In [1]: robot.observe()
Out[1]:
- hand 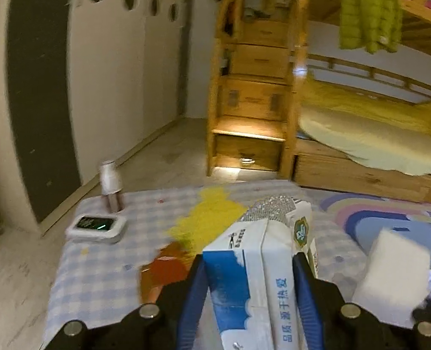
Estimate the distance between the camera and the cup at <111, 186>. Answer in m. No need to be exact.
Approximately 0.4 metres
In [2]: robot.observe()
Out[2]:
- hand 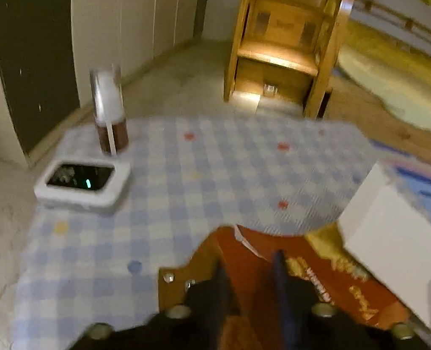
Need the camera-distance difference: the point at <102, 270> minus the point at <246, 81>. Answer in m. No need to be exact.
Approximately -1.2 metres
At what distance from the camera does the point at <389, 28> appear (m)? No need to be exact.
Approximately 1.8 metres
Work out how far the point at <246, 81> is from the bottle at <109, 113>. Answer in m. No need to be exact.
Approximately 1.3 metres
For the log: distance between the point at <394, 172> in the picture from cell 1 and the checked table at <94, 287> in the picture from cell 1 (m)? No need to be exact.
Approximately 1.6 metres
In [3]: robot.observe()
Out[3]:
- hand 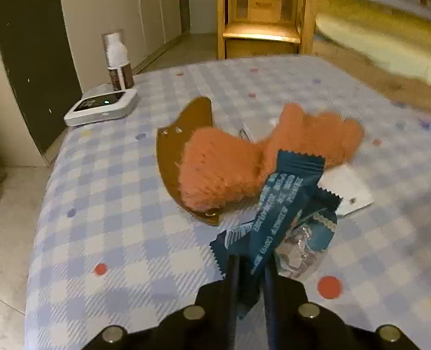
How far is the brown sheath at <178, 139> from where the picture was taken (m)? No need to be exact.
Approximately 0.2 metres
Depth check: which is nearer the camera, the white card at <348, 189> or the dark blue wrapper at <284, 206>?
The dark blue wrapper
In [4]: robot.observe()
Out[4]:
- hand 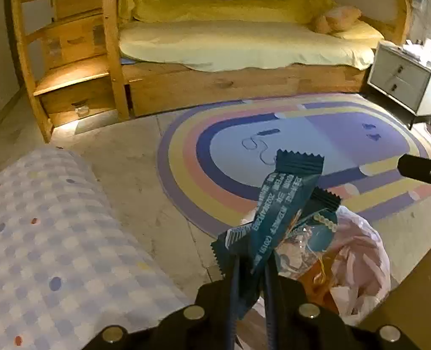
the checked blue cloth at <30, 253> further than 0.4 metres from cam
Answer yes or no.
No
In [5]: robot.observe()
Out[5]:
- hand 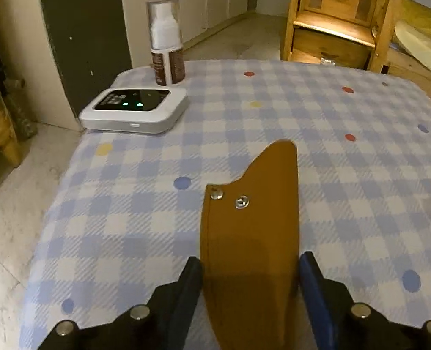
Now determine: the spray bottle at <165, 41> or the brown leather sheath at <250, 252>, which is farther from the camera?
The spray bottle
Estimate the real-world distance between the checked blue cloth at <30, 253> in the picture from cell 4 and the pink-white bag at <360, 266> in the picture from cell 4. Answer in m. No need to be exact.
Approximately 0.5 metres
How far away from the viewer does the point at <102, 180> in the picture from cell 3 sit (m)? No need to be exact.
Approximately 0.2 metres
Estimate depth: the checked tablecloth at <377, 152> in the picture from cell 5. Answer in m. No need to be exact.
Approximately 0.2 metres
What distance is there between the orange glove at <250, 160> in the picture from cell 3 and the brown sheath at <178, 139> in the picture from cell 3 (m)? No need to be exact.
Approximately 0.1 metres
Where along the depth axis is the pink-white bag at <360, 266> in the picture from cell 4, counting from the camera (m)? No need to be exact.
Approximately 0.4 metres
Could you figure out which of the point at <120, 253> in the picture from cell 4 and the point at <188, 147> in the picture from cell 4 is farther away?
The point at <188, 147> in the picture from cell 4
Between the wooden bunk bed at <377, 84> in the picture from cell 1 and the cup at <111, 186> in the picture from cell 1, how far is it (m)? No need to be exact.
Approximately 2.9 metres
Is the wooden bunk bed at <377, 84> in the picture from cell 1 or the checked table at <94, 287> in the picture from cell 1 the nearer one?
The checked table
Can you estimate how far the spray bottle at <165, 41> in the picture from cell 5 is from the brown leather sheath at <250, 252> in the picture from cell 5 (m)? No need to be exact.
Approximately 0.2 metres
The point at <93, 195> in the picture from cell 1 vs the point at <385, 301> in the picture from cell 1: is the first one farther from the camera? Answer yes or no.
Yes
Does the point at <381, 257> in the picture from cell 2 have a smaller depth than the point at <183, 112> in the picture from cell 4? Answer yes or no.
Yes
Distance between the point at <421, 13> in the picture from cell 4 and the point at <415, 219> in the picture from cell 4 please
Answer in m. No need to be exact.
Approximately 1.6 metres
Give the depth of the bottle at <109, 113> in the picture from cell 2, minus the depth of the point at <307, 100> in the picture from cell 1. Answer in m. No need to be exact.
-1.8 metres
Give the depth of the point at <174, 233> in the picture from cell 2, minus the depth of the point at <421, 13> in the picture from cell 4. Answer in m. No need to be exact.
-0.9 metres
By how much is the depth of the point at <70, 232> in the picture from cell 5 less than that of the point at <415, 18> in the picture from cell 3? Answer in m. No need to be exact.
1.6 metres
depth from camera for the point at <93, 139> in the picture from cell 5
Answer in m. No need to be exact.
Approximately 0.2 metres
